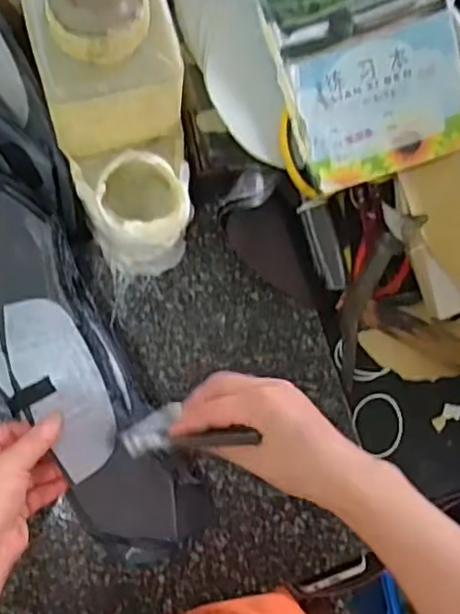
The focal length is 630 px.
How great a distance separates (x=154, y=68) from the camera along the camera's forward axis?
0.470m

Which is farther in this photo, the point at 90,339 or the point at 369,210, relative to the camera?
the point at 369,210

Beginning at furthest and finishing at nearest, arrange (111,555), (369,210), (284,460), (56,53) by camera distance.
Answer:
1. (369,210)
2. (111,555)
3. (56,53)
4. (284,460)

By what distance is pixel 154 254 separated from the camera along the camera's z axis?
21.23 inches

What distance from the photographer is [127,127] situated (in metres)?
0.515

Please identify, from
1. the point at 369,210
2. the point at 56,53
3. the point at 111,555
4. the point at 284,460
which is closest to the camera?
the point at 284,460

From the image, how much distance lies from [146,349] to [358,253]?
21.5 cm

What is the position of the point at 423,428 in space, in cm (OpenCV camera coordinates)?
(18.0, 11.5, 59.2)

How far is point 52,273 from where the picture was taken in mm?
495

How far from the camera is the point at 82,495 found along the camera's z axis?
0.486 meters

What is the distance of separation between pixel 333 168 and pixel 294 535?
316 mm

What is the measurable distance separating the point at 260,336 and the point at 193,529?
0.180 meters

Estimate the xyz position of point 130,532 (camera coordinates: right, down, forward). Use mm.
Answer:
(-82, 186, 497)

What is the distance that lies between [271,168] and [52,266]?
19.7cm

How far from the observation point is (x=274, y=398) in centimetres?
41.3

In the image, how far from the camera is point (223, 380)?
44.1 cm

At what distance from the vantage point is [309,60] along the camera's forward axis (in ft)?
1.760

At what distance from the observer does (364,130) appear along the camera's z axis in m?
0.546

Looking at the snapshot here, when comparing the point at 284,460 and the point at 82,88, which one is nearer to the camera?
the point at 284,460

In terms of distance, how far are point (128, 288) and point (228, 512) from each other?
0.711 ft

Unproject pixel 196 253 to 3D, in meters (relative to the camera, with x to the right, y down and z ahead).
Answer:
(-0.031, -0.046, 0.564)

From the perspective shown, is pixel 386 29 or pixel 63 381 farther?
pixel 386 29

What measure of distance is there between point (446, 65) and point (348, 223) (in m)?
0.142
